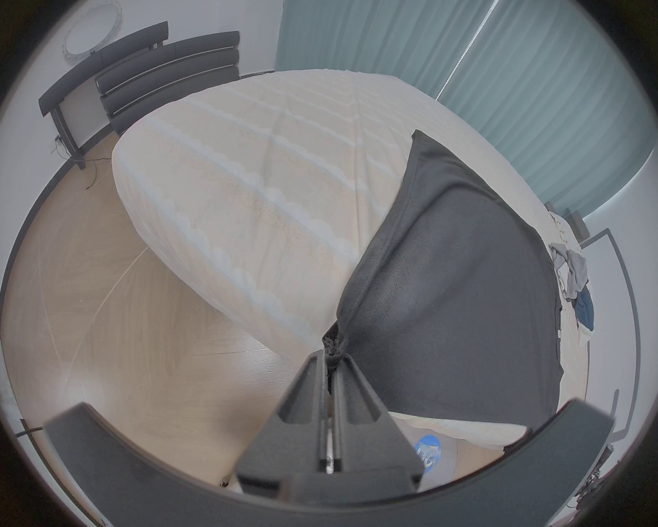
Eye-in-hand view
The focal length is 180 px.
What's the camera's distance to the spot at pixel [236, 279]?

Maybe 135 millimetres.

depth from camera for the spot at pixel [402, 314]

142 millimetres, roughly.

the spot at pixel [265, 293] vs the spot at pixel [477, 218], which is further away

The spot at pixel [477, 218] is further.

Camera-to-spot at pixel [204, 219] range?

It's 139 millimetres away.

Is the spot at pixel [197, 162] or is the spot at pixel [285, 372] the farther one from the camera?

The spot at pixel [285, 372] lies farther out.

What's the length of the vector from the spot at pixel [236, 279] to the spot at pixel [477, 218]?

About 328 millimetres apart.

